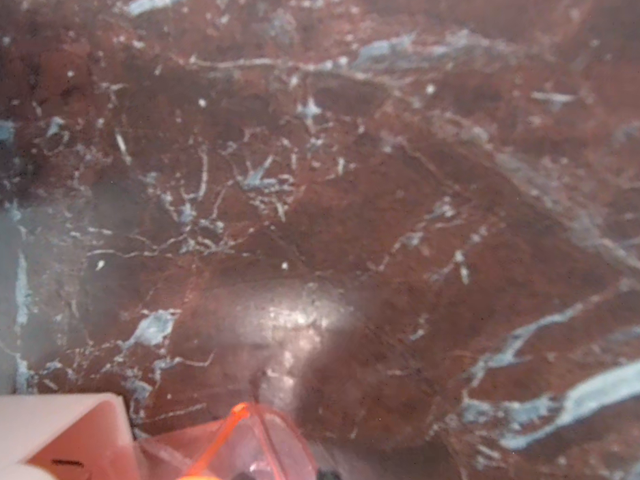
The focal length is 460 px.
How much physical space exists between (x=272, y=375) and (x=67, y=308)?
6.2cm

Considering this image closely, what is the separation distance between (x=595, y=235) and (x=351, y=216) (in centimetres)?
4.4

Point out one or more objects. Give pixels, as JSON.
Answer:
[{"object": "clear orange-edged tray", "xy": [241, 470]}]

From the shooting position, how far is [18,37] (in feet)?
0.353

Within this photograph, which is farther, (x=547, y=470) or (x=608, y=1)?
(x=547, y=470)

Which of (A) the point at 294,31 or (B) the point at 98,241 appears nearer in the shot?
(A) the point at 294,31

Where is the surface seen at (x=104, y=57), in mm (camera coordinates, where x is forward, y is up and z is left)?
(103, 40, 51)

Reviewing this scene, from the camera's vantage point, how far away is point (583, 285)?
8.8cm

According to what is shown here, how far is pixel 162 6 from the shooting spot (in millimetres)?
97

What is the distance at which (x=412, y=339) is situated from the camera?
3.91 inches

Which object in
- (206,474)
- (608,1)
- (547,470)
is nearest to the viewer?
(608,1)

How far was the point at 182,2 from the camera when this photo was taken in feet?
0.312

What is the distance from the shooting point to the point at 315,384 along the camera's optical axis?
0.108 metres

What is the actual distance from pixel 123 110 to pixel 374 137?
5.9 centimetres

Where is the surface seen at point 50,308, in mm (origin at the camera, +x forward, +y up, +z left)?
(125, -18, 77)

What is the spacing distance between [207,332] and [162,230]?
2.6 cm

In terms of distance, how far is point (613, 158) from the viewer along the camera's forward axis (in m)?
0.083

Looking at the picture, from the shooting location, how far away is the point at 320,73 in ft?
0.300
